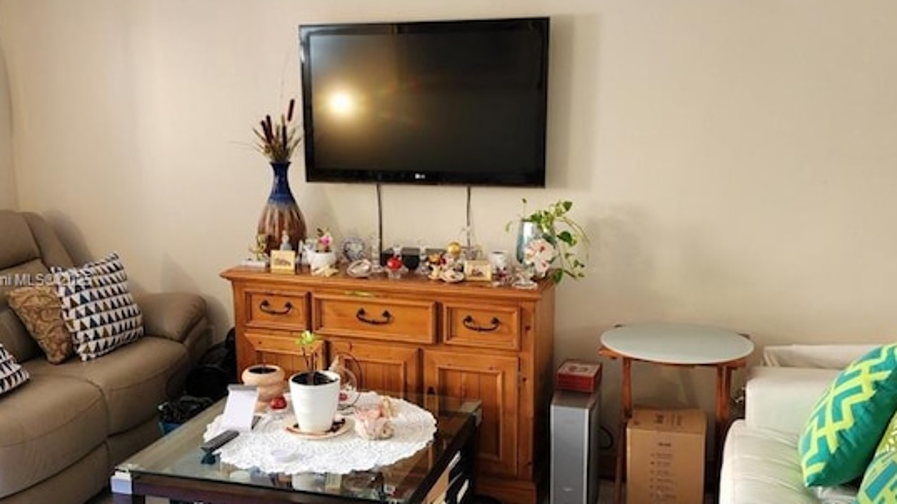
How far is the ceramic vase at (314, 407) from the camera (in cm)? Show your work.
Edge pixels: (314, 371), (314, 436)
Physical size ≈ 20.0 cm
Size in the image = 436 - 371 = 65 px
Focal length ≈ 920 px
Depth = focal length · physical size / size in the image = 920 · 20.0 / 65 = 283.1 cm
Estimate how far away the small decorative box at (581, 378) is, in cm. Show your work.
Edge pixels: (555, 378), (601, 378)
Physical size ≈ 16.5 cm
Size in the image = 601 - 555 = 46 px
Depth = focal length · physical size / size in the image = 920 · 16.5 / 46 = 330.0 cm
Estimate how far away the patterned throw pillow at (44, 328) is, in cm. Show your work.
Edge pixels: (16, 285), (66, 361)
Physical size ≈ 36.2 cm
Size in the image = √((66 - 16)² + (361 - 285)²) = 91 px
Depth = focal length · physical size / size in the image = 920 · 36.2 / 91 = 366.0 cm
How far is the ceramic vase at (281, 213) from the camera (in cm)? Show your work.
Edge pixels: (279, 161), (279, 248)
Physical size ≈ 35.1 cm
Size in the image = 248 - 161 = 87 px
Depth = focal length · physical size / size in the image = 920 · 35.1 / 87 = 371.2 cm
